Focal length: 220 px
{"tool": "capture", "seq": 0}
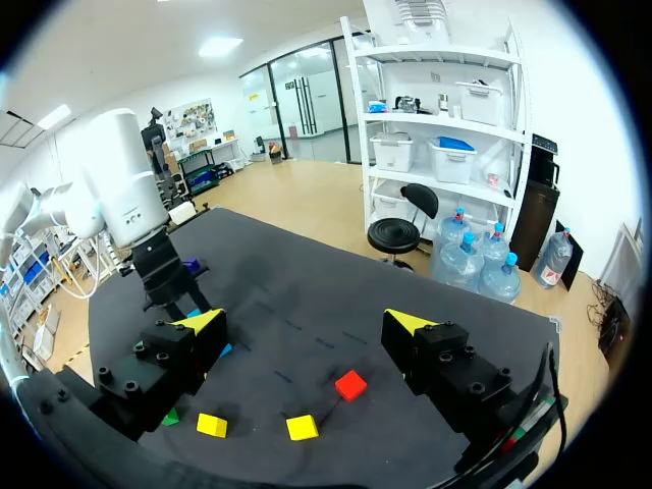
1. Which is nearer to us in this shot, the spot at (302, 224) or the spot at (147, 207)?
spot at (147, 207)
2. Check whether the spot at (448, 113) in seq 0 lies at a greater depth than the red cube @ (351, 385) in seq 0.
yes
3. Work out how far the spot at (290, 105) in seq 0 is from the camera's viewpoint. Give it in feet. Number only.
11
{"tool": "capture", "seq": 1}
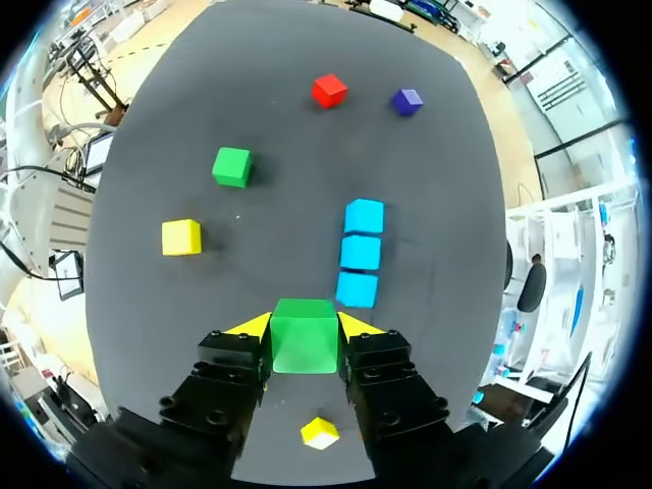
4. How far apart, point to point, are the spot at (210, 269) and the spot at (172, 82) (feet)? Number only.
1
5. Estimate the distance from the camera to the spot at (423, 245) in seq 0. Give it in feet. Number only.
5
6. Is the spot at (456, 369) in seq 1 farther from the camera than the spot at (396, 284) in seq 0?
no
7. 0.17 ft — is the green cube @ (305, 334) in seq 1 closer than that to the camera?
no
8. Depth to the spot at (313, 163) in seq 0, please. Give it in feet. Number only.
12
